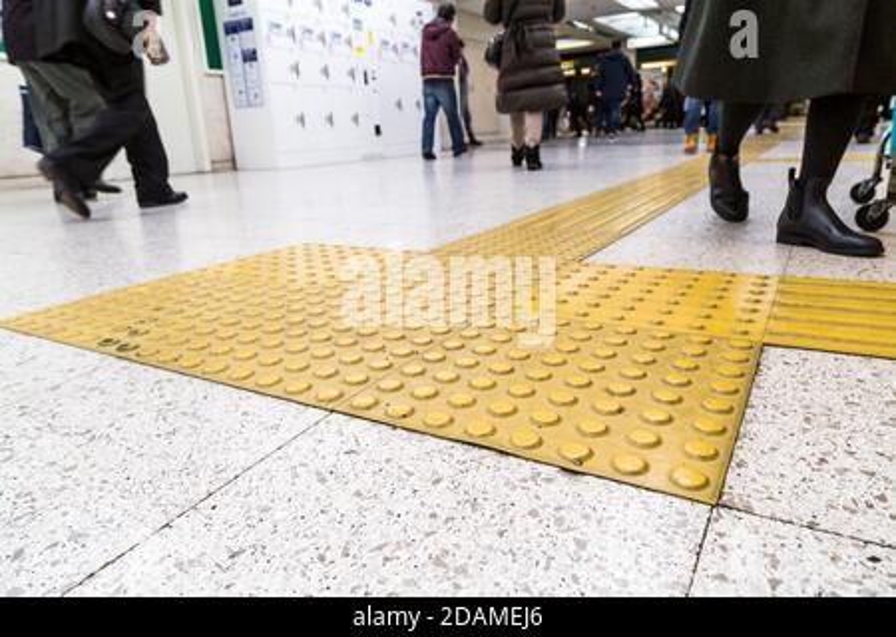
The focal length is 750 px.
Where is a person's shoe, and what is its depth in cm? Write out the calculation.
Location: (821, 221)
Endpoints: (787, 198), (869, 257)
Apparent size = sqrt((869 - 787)^2 + (257 - 198)^2) = 101 px
True size: about 25.1 cm
Distance from the camera = focal length * true size / apparent size = 750 * 25.1 / 101 = 186.4 cm
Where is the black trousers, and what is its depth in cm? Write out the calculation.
Location: (120, 136)
Endpoints: (120, 66), (138, 200)
Apparent size = sqrt((138 - 120)^2 + (200 - 66)^2) = 135 px
True size: about 56.6 cm
Distance from the camera = focal length * true size / apparent size = 750 * 56.6 / 135 = 314.4 cm
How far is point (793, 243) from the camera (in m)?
1.94
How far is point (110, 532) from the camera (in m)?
0.90
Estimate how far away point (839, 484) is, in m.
0.92
